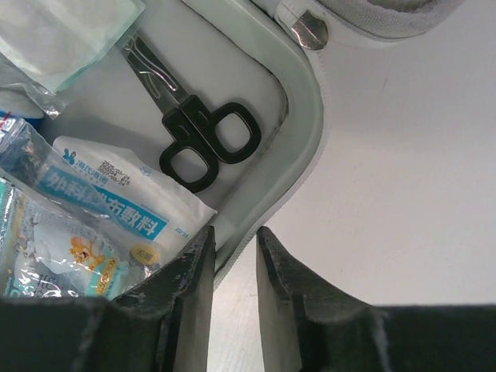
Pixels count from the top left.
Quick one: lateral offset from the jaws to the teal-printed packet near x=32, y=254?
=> Should be 10.2 cm left.
